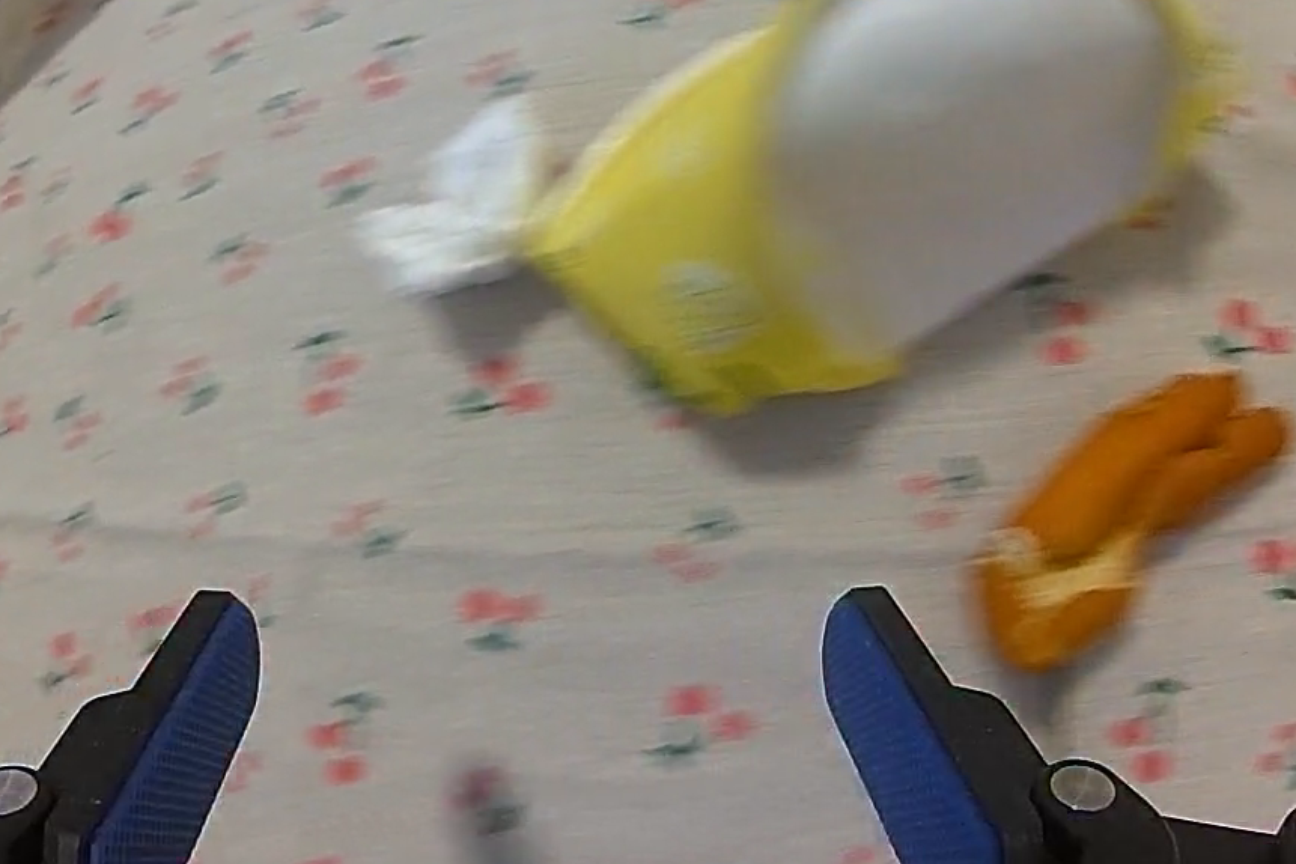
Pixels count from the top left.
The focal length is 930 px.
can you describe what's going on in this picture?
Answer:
a gripper with two blue-padded fingers is held over a pale cloth printed with small red cherries. near the top there's a big yellow and white object with a crumpled white piece by its left end, and an orange item with a pale patch lies on the right.
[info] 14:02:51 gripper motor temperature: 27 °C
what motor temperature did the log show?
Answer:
27 °c
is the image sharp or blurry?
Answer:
it's fairly blurry, with the objects on the cloth looking smeared as if from motion.
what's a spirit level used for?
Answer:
it's used to check whether a surface is perfectly horizontal or vertical.
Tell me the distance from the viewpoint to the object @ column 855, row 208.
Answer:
121 mm
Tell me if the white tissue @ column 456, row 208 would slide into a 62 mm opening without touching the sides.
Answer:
yes
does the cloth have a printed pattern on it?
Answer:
yes, it's covered in little red and green cherry prints.
